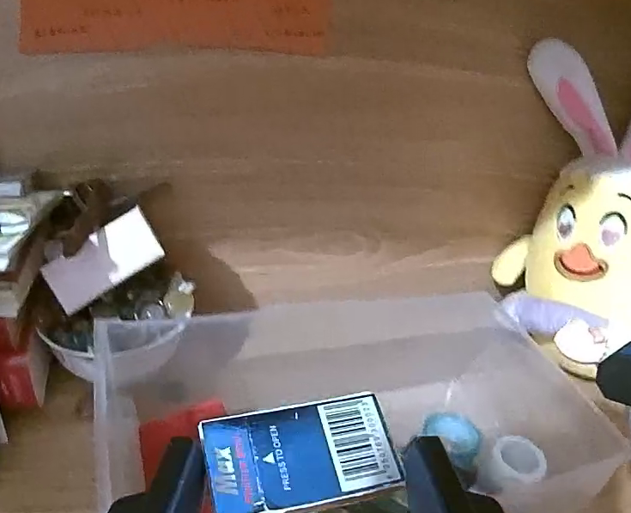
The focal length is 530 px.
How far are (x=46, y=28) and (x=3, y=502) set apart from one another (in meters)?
0.291

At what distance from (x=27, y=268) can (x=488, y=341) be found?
302 mm

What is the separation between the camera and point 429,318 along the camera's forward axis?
34.7 cm

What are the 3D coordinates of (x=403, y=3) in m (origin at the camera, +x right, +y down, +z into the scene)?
(0.063, -0.185, 0.348)

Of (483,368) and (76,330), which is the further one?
(483,368)

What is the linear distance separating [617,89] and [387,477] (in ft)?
1.505

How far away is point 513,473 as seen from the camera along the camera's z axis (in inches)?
10.56

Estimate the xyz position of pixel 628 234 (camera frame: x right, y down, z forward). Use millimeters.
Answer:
(230, -22, 340)

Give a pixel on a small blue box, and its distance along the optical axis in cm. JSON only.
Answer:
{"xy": [301, 469], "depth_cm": 12.2}

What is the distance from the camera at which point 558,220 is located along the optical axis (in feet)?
1.290

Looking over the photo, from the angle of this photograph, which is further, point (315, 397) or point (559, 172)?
point (559, 172)

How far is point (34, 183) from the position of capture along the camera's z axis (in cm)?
32.9

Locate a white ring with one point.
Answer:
(520, 461)

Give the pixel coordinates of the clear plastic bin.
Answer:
(566, 416)

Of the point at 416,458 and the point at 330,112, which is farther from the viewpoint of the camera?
the point at 330,112

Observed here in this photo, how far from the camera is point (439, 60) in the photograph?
37.7cm

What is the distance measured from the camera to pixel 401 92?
1.250 feet

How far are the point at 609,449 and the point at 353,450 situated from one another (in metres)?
0.196

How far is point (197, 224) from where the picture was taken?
384mm

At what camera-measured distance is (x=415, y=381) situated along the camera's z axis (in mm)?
370
